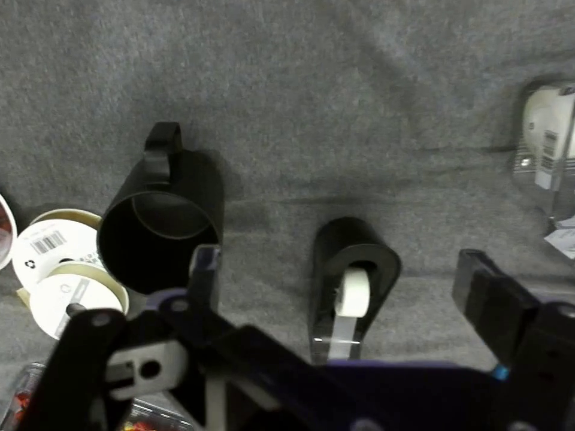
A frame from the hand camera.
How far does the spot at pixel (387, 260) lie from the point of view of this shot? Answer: 35.6 cm
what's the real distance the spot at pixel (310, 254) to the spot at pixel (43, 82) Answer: 27.0 cm
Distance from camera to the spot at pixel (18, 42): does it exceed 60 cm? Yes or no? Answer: No
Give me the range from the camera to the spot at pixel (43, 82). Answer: 33.3 cm
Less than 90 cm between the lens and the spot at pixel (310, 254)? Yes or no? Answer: Yes
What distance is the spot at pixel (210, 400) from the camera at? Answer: 9.6 cm
